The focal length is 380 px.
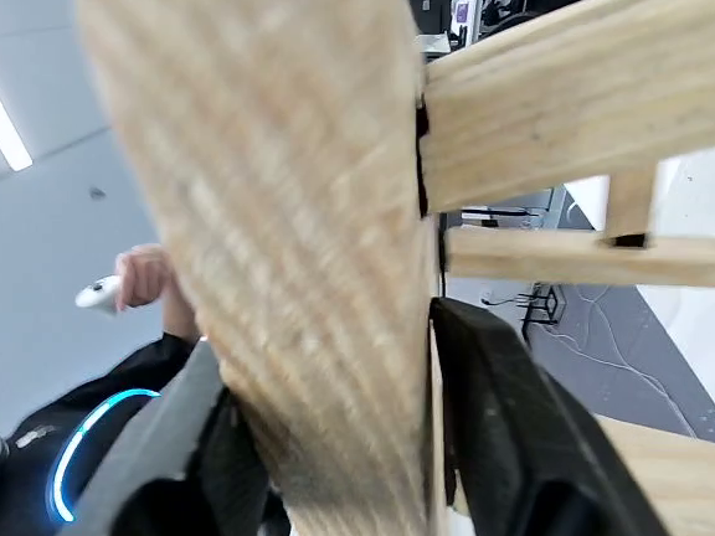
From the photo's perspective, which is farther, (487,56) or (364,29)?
(487,56)

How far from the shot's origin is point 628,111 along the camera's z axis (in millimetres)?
64

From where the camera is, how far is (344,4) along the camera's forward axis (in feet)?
0.154

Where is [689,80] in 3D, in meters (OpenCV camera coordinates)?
(0.053, -0.030, 0.060)

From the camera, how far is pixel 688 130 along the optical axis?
2.49 inches

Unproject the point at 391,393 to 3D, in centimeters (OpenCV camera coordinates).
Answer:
(0.5, 2.0, 5.9)

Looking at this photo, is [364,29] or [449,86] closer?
[364,29]

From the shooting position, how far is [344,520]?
0.232 ft

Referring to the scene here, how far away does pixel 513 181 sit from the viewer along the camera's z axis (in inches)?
2.86

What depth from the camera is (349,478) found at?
0.216 ft

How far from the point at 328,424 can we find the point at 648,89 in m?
0.077

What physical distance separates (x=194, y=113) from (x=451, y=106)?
0.143 feet

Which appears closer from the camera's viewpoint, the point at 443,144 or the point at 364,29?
the point at 364,29

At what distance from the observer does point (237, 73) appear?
0.165ft

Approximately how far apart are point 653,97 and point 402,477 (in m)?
0.077

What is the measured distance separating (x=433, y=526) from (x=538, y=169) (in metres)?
0.072

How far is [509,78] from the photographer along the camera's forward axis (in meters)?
0.068
